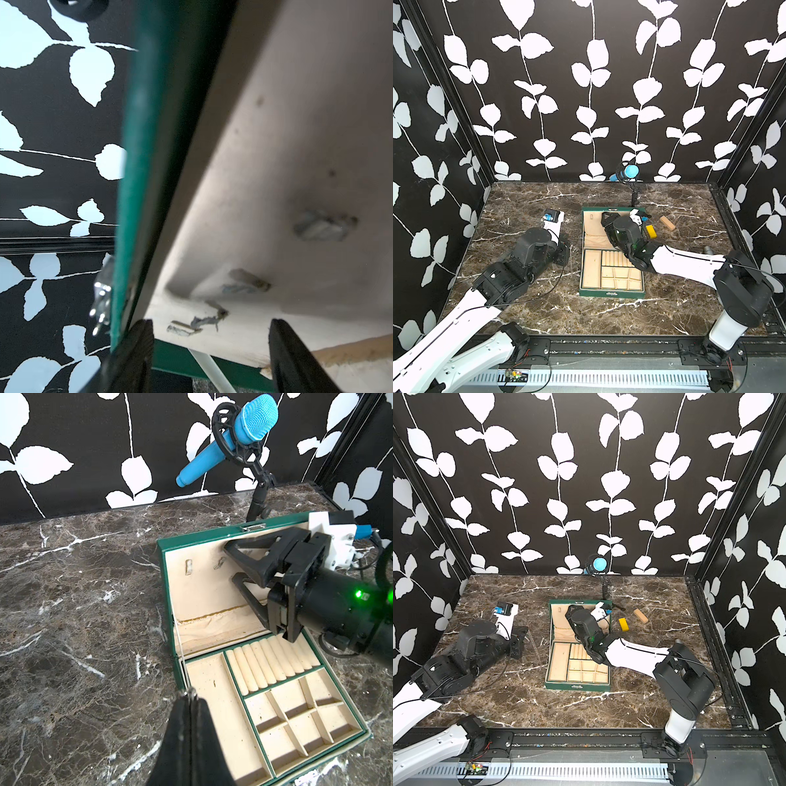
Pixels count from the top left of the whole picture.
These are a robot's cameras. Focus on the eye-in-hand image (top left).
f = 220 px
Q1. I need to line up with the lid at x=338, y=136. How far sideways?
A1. right 2.4 cm

